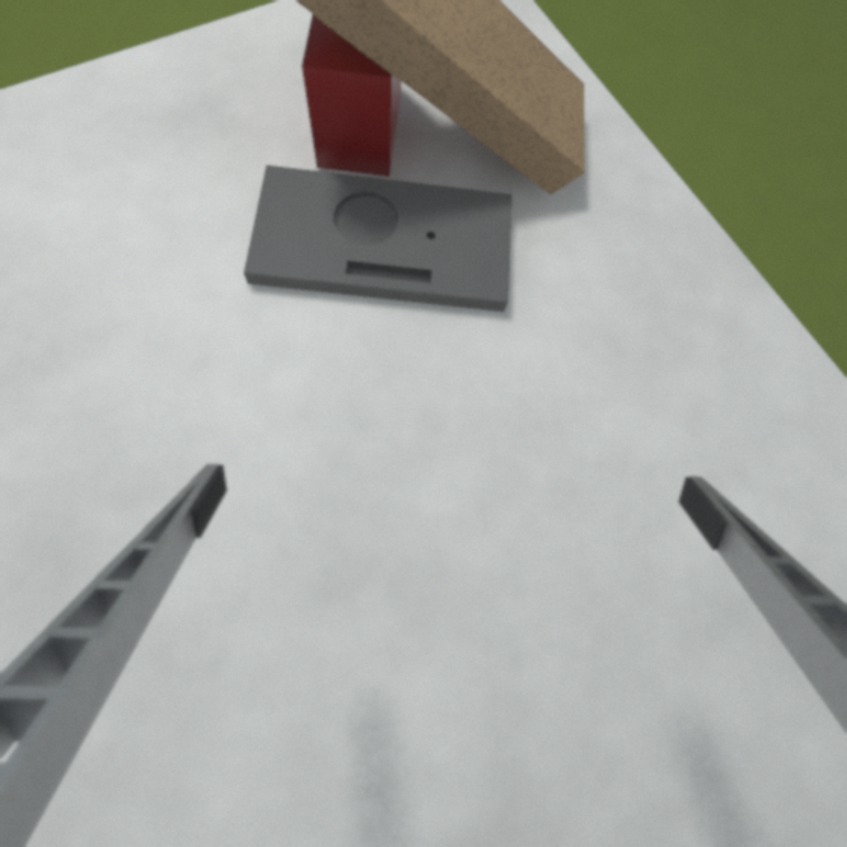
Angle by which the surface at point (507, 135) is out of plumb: 0°
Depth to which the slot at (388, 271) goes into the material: 0.2 inches
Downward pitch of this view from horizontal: 72°
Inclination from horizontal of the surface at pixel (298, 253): 0°
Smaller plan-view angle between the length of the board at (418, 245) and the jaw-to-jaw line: 3°
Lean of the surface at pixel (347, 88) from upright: 0°
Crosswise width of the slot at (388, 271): 0.3 inches
